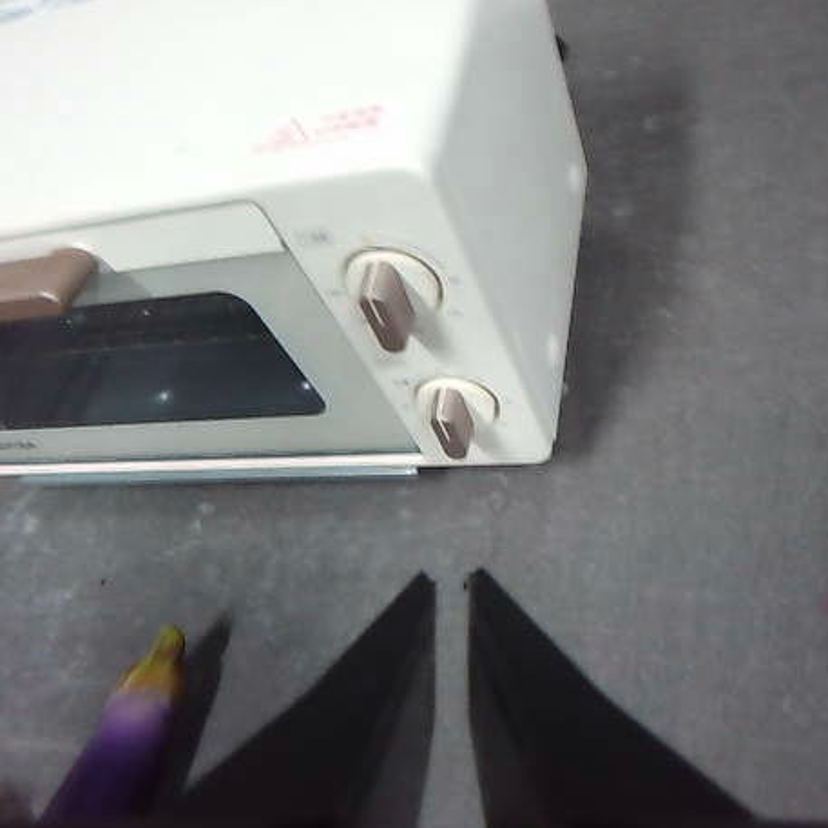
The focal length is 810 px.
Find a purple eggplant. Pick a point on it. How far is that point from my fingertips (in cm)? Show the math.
Where the fingertips would meet: at (455, 597), depth ≈ 12.3 cm
Purple eggplant: at (111, 783), depth ≈ 34.8 cm
Forward = object depth - fingertip depth = 34.8 - 12.3 = 22.5 cm
Right of the fingertips ≈ -14.4 cm
Down from the fingertips ≈ 13.2 cm
Distance = √(forward² + right² + down²) = √(22.5² + (-14.4)² + 13.2²) = 29.8 cm
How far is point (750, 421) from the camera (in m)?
0.392
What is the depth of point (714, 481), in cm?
38.0
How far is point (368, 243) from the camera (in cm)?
28.2
